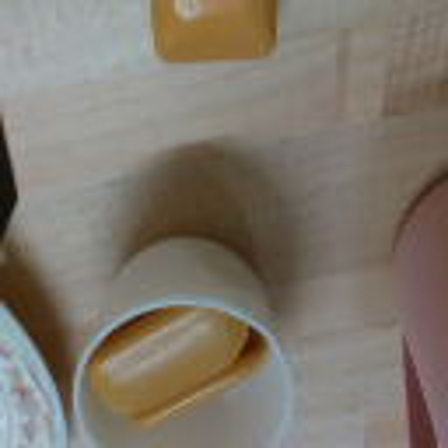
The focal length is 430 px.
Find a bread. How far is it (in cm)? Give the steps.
Position in the image: (211, 26)
Opposite edges: (155, 31), (274, 31)
Span in the image = 274 − 155 = 119 px
Physical span ≈ 4.2 cm
Depth = focal length × physical span / span in the image = 430 × 4.2 / 119 = 15.2 cm
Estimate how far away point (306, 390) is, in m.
0.292
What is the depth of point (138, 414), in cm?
22.6
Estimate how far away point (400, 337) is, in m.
0.270
